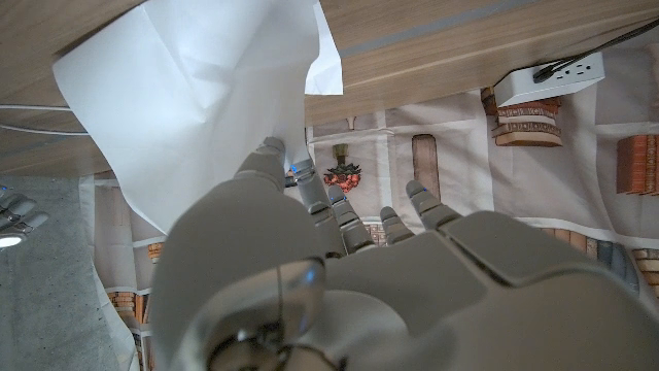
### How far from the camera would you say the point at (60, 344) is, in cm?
73.1

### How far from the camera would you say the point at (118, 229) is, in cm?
81.1

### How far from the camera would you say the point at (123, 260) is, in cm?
80.4

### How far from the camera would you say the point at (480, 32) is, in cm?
30.8

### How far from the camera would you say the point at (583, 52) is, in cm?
40.1

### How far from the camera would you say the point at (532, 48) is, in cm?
36.8

